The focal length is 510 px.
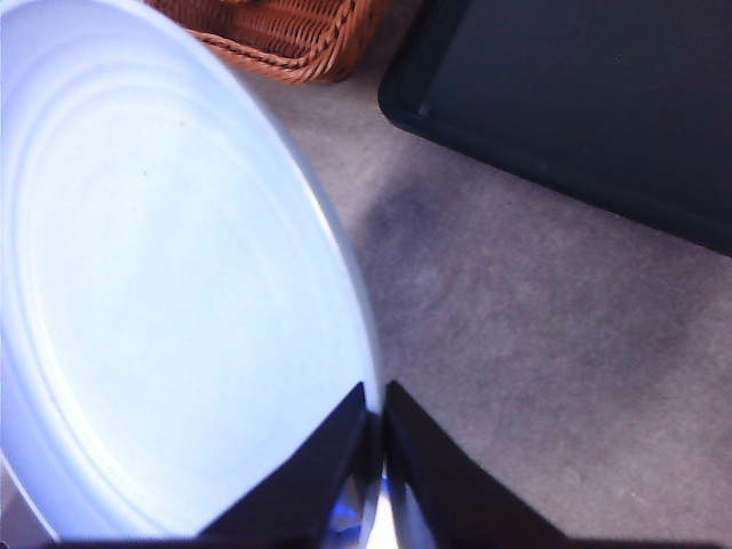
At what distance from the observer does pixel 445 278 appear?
1.015 feet

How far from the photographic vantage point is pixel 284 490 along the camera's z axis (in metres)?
0.075

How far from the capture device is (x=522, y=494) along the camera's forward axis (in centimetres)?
26.9

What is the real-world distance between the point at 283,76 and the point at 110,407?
0.216 m

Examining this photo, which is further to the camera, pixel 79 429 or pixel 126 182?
pixel 79 429

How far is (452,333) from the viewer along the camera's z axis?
0.301 meters

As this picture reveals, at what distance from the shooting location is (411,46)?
34.8cm

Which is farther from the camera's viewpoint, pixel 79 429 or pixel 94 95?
pixel 79 429

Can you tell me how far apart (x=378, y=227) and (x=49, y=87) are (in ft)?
0.687

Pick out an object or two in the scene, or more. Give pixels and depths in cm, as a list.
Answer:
- light-blue plate [173, 287]: 15.8 cm

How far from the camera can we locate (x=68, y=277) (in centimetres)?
18.7

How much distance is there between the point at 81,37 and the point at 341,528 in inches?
5.28

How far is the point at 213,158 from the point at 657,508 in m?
0.250

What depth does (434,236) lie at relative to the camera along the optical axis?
1.043ft

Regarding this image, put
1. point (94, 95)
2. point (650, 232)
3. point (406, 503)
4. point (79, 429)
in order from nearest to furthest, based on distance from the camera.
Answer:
point (406, 503), point (94, 95), point (79, 429), point (650, 232)

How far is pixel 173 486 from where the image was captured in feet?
0.574

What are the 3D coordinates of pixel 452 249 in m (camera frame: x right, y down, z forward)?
(0.047, -0.014, 0.311)

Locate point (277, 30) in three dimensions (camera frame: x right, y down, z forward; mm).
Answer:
(-74, -183, 391)
